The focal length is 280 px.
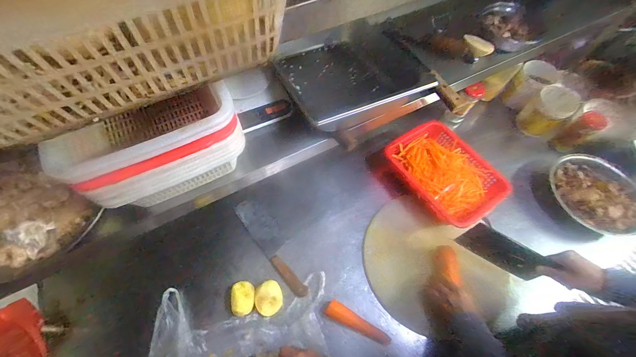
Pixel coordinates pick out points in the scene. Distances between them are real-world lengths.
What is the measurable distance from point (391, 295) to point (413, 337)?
9.7cm

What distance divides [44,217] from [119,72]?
399mm

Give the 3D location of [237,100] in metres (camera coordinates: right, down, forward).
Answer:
(-0.162, -0.159, 0.572)

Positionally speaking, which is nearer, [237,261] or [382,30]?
[382,30]

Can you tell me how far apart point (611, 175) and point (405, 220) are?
622mm

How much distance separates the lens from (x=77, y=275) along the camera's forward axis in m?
0.650

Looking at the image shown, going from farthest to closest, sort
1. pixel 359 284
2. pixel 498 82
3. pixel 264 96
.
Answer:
pixel 498 82 → pixel 359 284 → pixel 264 96

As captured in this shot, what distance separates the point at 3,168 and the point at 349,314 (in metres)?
0.689

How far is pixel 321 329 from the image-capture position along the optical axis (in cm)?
63.9

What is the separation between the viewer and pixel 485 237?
24.44 inches

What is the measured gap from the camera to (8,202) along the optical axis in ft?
1.409

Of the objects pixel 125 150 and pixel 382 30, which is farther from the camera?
pixel 382 30

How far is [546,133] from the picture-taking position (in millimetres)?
957

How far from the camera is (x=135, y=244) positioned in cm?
68.3

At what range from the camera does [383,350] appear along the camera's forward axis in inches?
24.86

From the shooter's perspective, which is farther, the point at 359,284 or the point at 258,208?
the point at 258,208

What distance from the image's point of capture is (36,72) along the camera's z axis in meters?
0.160

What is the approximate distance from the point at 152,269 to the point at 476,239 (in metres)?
0.756

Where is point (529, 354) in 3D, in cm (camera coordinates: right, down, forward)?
(38.9, 32.3, 51.9)

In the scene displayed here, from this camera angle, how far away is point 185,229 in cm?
71.3

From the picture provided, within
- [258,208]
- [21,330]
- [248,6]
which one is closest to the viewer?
[248,6]

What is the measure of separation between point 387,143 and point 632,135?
2.368 ft

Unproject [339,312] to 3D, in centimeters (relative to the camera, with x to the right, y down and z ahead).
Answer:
(5.0, 31.3, 65.9)
